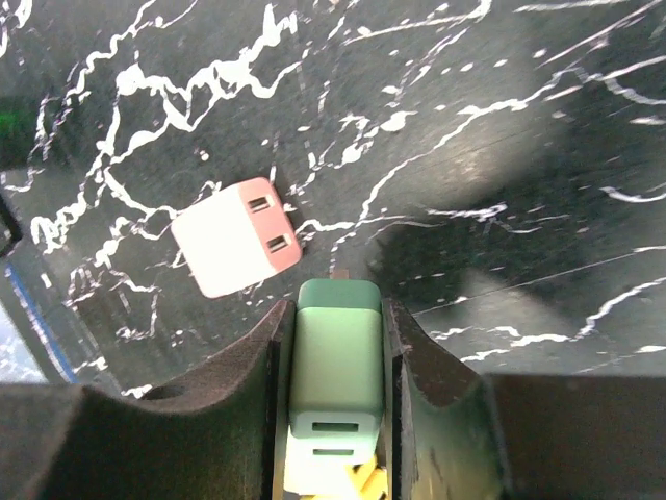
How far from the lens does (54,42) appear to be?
0.26 meters

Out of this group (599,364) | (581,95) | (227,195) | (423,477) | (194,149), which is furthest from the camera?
(194,149)

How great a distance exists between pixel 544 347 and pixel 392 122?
97 mm

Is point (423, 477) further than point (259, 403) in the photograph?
No

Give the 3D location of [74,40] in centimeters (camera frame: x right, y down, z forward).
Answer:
(-13.5, -11.0, 24.5)

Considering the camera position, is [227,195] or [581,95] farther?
[227,195]

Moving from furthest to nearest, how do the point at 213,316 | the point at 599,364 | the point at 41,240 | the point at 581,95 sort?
the point at 41,240, the point at 213,316, the point at 599,364, the point at 581,95

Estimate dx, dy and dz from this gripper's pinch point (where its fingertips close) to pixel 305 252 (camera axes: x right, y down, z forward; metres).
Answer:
(-0.015, -0.018, 0.054)

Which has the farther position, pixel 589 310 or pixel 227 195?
pixel 227 195

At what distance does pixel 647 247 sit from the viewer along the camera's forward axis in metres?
0.13

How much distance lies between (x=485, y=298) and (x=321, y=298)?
6.3cm

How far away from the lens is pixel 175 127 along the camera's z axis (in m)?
0.22

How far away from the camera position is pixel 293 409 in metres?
0.12

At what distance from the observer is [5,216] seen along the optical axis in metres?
0.36

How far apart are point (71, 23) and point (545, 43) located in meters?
0.23

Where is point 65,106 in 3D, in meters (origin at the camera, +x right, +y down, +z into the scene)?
(-0.154, -0.083, 0.271)

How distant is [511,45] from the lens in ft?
0.43

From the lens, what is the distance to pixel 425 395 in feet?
0.23

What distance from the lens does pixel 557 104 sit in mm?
129

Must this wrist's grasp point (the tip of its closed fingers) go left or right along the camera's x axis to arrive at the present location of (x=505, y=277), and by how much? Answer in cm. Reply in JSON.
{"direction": "right", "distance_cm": 5.8}

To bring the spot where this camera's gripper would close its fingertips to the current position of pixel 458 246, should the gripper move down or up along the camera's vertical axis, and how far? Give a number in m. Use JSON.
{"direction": "up", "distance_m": 0.020}

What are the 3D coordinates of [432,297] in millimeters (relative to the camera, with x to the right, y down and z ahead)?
(39, 19, 174)

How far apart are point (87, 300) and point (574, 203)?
12.87 inches

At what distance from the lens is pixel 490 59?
0.443 feet

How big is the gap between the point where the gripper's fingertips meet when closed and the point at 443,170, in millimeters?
59

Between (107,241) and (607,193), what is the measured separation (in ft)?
0.91

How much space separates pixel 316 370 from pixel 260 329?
0.02 m
